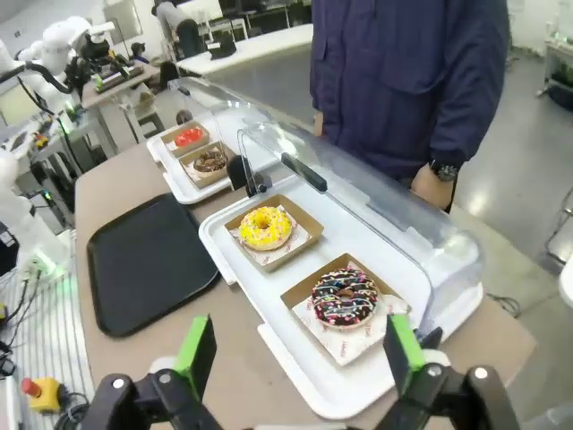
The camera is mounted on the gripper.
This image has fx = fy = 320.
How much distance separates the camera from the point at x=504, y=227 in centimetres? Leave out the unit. 147.8
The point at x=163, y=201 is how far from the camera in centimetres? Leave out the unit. 75.1
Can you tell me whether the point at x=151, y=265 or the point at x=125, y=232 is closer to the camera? point at x=151, y=265
